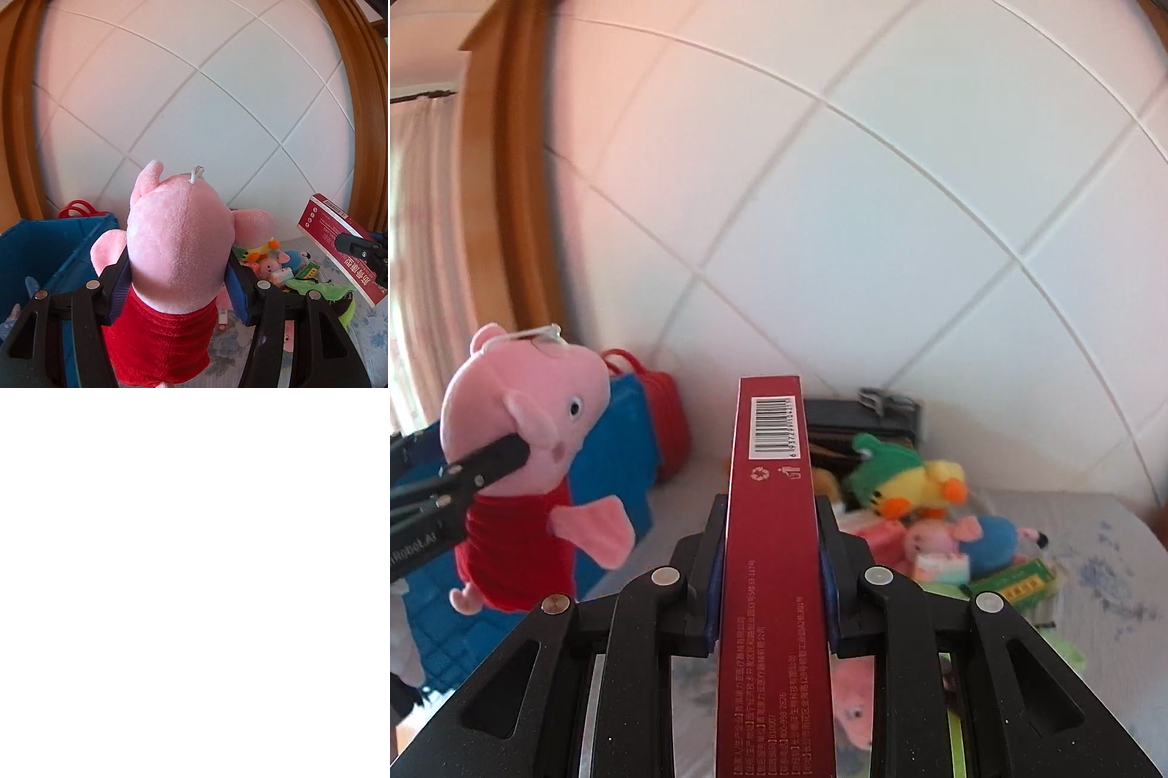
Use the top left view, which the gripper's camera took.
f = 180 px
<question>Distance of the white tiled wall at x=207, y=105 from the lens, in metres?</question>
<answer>Looks like 0.558 metres.</answer>
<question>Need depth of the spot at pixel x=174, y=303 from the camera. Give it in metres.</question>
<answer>The spot at pixel x=174, y=303 sits about 0.095 metres away.</answer>
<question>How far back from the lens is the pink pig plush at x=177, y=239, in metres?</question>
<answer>The pink pig plush at x=177, y=239 sits about 0.092 metres away.</answer>
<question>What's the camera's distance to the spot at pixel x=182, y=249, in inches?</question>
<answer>I'd say 3.6 inches.</answer>
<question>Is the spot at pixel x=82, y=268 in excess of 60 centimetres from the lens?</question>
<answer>no</answer>
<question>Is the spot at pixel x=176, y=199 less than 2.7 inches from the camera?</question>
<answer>no</answer>
